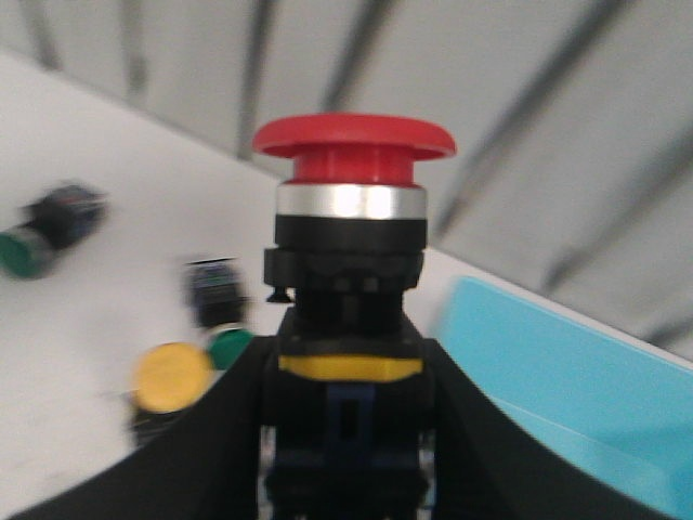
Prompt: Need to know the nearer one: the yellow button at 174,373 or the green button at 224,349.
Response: the yellow button

